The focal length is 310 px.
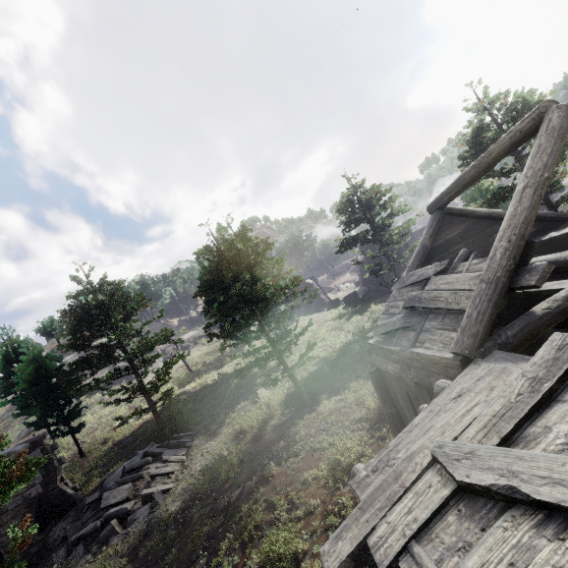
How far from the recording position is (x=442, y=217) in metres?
10.5

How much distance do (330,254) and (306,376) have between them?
46960 mm

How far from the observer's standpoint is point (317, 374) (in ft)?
59.5

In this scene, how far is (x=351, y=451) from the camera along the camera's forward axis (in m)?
10.6

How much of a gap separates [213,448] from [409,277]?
12123mm

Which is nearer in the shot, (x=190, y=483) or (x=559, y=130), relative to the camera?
(x=559, y=130)

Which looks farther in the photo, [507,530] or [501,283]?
[501,283]

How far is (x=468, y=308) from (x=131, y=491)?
16034mm

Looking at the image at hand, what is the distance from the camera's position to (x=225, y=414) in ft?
61.3

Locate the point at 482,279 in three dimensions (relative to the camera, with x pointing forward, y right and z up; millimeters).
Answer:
(5368, 3418, 68)

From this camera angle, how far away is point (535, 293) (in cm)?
613

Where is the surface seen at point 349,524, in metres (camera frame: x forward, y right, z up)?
(3.76, 0.79, -2.92)

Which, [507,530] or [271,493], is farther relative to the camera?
[271,493]

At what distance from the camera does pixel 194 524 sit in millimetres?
10787

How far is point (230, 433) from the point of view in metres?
16.0

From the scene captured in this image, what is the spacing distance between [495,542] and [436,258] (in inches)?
355

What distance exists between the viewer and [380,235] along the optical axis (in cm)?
2370

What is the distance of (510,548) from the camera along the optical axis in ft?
7.70

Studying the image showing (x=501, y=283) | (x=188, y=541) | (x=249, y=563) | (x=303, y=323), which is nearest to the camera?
(x=501, y=283)

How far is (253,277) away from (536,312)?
10.3 meters

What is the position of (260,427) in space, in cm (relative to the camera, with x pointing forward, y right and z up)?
(1484, -108, -685)

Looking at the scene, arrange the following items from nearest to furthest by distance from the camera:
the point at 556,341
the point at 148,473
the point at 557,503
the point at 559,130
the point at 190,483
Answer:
the point at 557,503
the point at 556,341
the point at 559,130
the point at 190,483
the point at 148,473

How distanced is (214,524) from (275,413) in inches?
233
